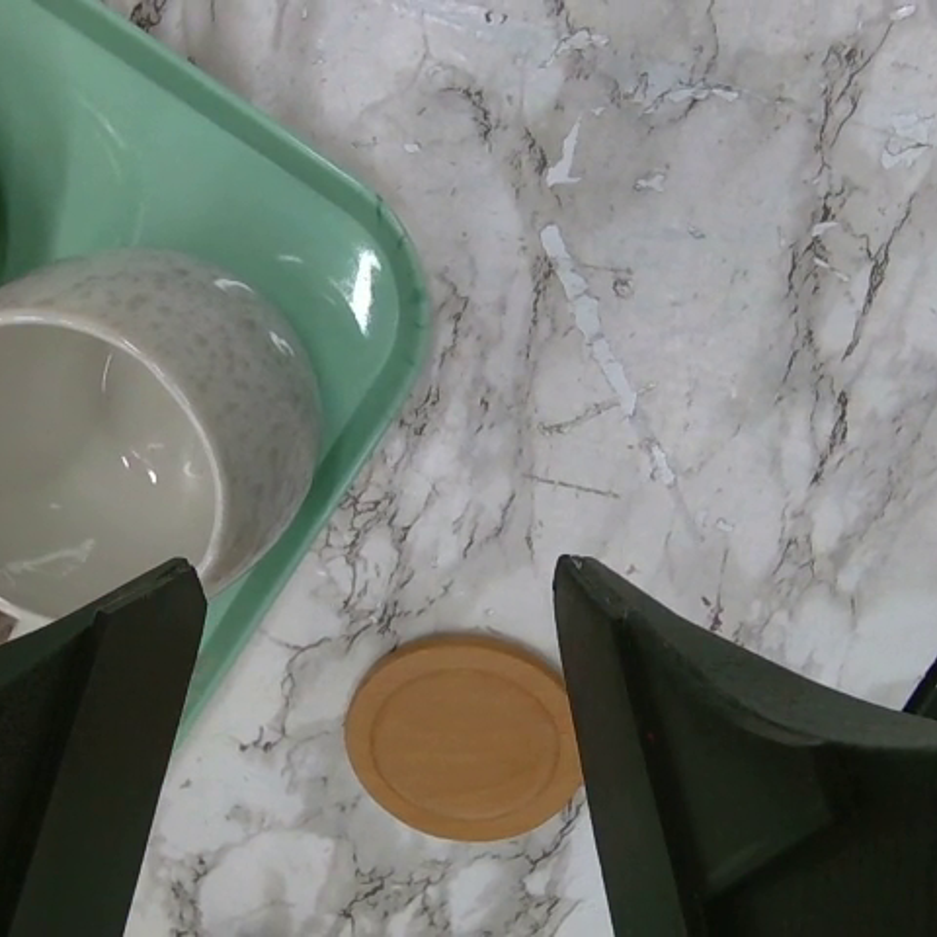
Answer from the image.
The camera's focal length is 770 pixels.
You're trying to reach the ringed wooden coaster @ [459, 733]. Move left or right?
right
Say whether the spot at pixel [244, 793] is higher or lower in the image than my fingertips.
lower
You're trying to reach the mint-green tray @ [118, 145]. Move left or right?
left
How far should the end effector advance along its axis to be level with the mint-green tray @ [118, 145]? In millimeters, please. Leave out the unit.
142
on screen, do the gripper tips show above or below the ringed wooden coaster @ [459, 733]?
above
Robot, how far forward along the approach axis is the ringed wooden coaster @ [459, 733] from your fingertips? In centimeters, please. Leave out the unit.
2.7
